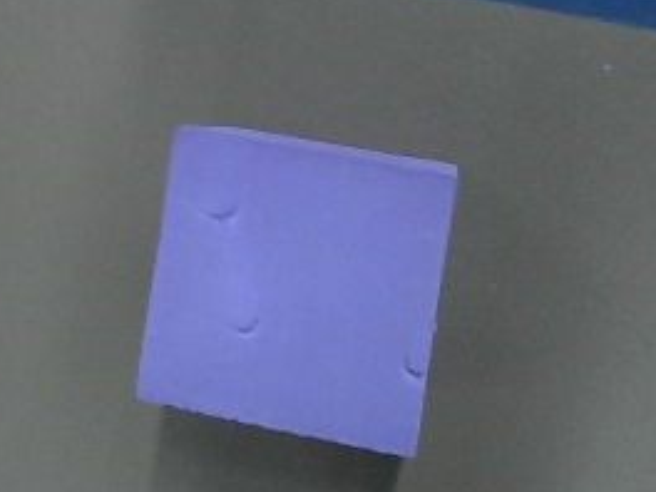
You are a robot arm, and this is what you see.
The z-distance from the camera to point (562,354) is 0.300 m.
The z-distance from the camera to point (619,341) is 0.298 m.
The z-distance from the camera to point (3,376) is 0.318 m.
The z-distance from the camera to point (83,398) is 0.316 m.
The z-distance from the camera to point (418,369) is 0.242 m.
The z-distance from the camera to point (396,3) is 0.296 m.
